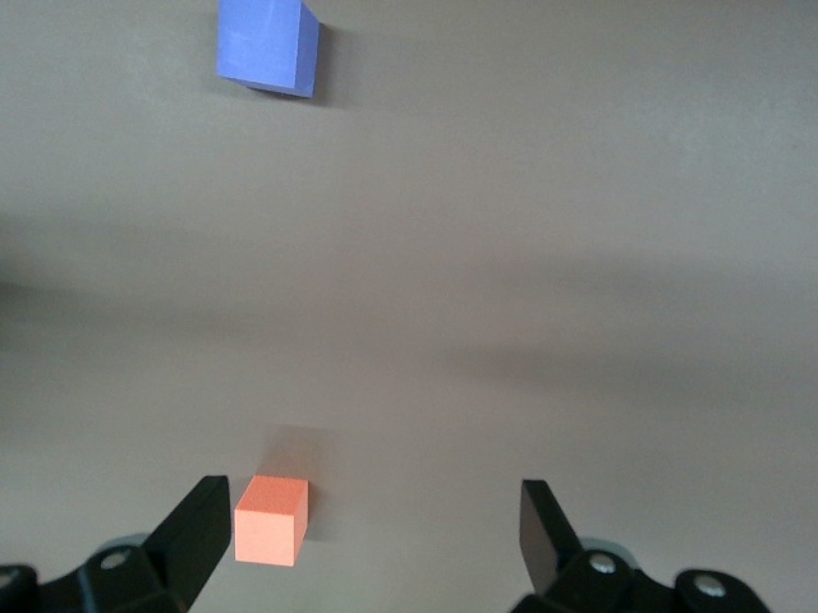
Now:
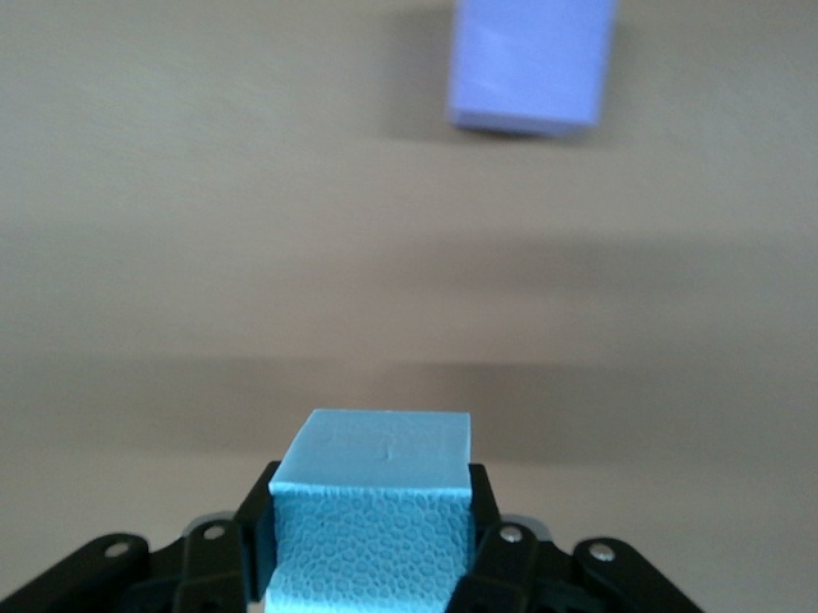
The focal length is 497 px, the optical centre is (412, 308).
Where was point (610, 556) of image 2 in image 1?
on the gripper
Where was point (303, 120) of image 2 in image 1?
[155, 77]
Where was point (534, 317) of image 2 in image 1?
[303, 215]
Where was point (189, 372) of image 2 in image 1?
[86, 237]
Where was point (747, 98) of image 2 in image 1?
[429, 82]
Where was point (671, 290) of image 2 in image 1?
[390, 204]
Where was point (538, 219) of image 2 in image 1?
[303, 150]
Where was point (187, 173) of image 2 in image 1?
[83, 105]
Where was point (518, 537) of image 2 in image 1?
on the gripper
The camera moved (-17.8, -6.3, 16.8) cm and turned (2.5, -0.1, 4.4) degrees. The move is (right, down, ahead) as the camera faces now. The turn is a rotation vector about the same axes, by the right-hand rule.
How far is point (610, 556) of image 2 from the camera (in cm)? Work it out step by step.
Match in image 1: it moves with the camera, so can't triangulate
Depth by eye ≈ 10.3 cm
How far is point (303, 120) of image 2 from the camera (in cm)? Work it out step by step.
Match in image 1: (155, 77)
Lens distortion: small
Corrected for the turn = (155, 77) rotated by (-2.5, 0.1, -4.4) degrees = (145, 123)
Parallax in x = 145 − 303 = -158 px
Pixels from centre = 145 − 412 = -267 px
Depth = (focal length × move right − pixels from centre × move ahead) / parallax = (497 × (-17.8) − (-267) × 16.8) / (-158) = (-8846.6 − (-4485.6)) / (-158) = -4361 / (-158) = 27.6 cm
